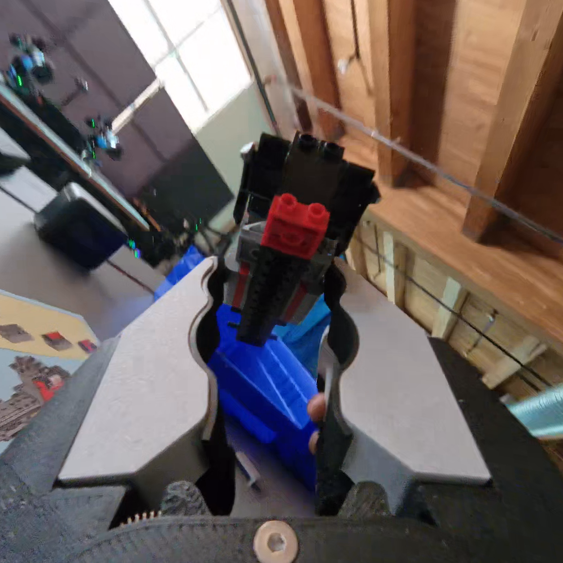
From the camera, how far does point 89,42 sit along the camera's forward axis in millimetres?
3163

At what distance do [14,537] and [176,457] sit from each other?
26 mm

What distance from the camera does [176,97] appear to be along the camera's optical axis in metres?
4.164

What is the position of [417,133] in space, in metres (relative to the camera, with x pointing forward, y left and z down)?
(4.050, -1.477, -1.595)

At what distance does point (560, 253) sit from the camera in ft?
12.088

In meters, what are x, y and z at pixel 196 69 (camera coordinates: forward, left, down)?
(4.145, 0.943, -2.343)

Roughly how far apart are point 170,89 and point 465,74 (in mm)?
2913

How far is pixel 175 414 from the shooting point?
7.2cm

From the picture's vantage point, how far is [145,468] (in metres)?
0.062

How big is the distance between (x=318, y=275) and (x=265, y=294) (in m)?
0.021

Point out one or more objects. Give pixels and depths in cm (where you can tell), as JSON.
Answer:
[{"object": "blue bin", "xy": [263, 388]}, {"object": "red brick", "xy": [294, 227], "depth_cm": 10.2}]

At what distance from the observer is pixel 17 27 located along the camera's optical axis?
2772 millimetres

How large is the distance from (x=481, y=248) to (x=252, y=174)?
4.542 metres

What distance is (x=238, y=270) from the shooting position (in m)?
0.125

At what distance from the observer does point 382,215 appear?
179.81 inches
